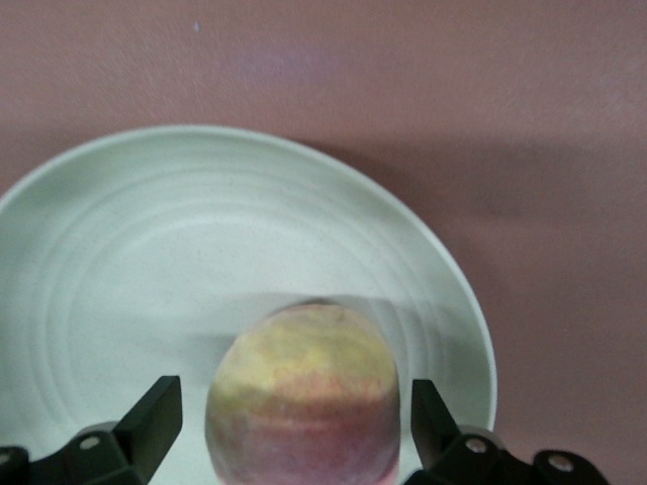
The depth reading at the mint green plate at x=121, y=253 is 16.6 cm.
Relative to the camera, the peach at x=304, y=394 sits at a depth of 12.8 cm.
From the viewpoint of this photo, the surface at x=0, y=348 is 17.0 cm away.
